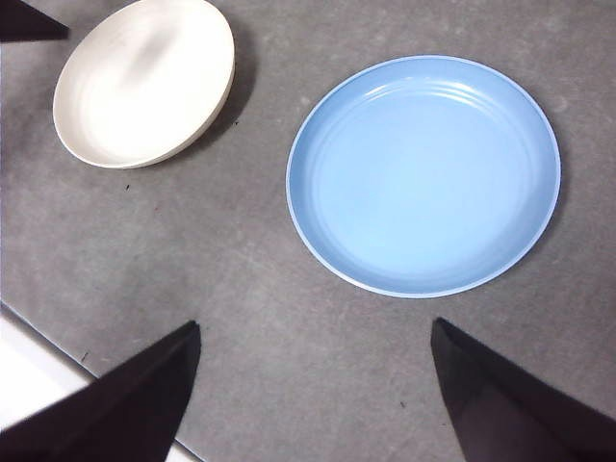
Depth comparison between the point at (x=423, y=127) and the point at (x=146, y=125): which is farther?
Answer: the point at (x=146, y=125)
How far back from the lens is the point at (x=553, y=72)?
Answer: 35.3 cm
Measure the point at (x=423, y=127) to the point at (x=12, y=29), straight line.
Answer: 35.0 cm
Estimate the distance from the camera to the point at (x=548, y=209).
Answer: 29.8 cm
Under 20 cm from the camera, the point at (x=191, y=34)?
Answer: no
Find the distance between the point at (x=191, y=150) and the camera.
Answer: 41.7 cm
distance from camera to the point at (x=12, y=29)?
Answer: 35.8 cm
